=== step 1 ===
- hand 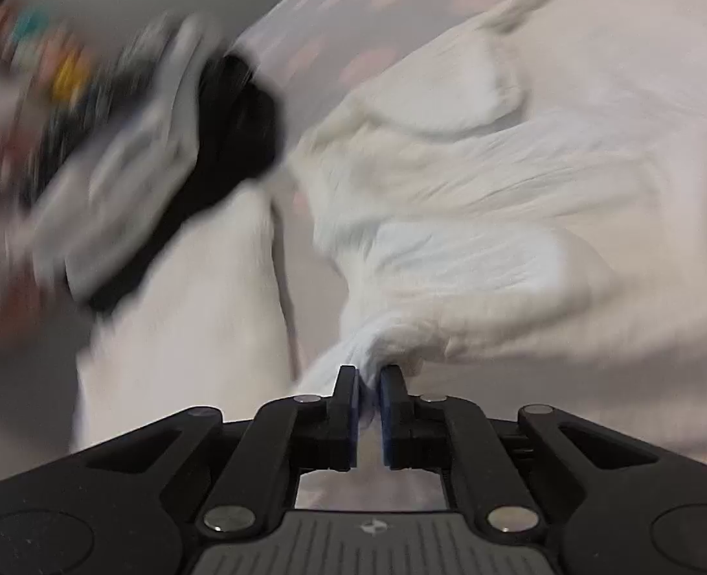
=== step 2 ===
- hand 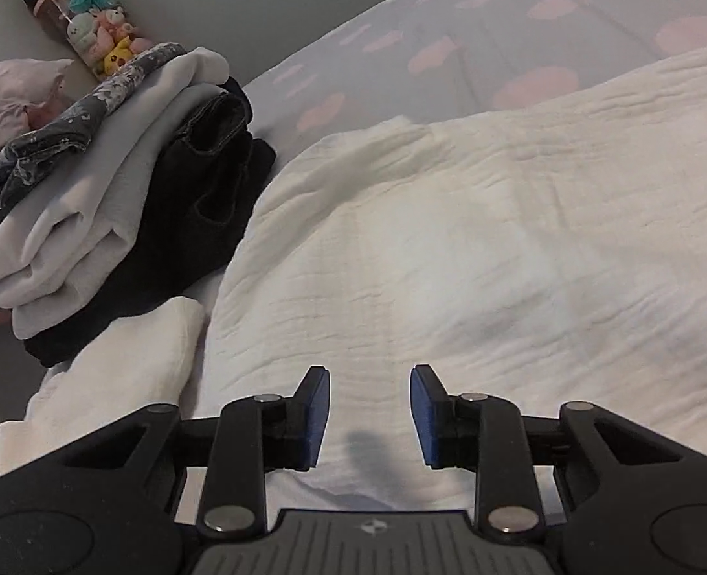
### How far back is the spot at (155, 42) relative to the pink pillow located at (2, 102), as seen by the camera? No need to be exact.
approximately 0.60 m

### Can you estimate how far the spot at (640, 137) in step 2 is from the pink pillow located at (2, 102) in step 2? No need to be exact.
approximately 1.56 m

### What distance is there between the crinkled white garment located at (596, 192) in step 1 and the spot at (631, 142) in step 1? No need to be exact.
approximately 0.04 m

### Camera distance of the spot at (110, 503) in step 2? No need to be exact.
approximately 0.06 m

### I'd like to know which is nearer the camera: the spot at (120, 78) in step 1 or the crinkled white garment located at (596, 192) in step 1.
the crinkled white garment located at (596, 192) in step 1

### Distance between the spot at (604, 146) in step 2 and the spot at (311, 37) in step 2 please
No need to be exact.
approximately 1.67 m

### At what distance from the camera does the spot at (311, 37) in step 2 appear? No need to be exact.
approximately 1.65 m

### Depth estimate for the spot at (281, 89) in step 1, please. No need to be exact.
approximately 0.61 m

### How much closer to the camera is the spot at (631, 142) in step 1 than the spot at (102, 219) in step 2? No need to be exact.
0.09 m

